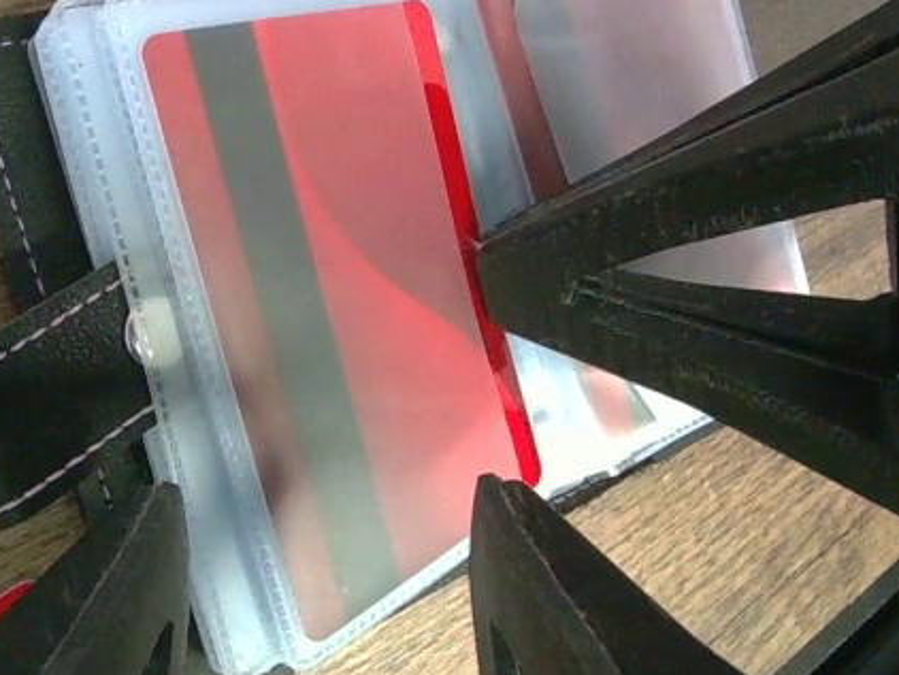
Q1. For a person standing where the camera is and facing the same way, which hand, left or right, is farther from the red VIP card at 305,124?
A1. right

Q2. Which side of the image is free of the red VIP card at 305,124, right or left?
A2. right

